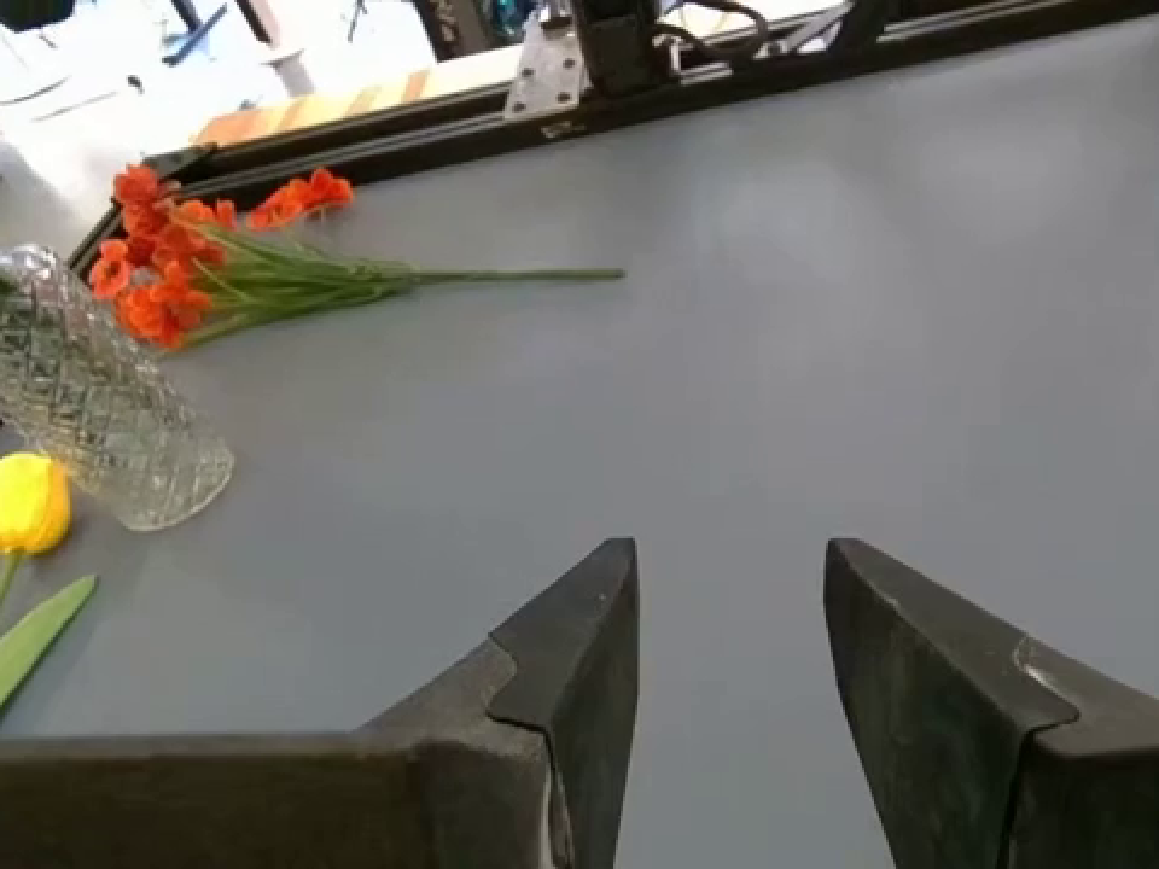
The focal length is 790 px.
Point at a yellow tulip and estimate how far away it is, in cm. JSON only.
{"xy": [20, 505], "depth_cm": 33.1}
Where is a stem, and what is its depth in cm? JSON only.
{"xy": [15, 556], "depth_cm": 33.6}
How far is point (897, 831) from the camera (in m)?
0.082
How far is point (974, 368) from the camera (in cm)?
30.9
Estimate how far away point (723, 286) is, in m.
0.376
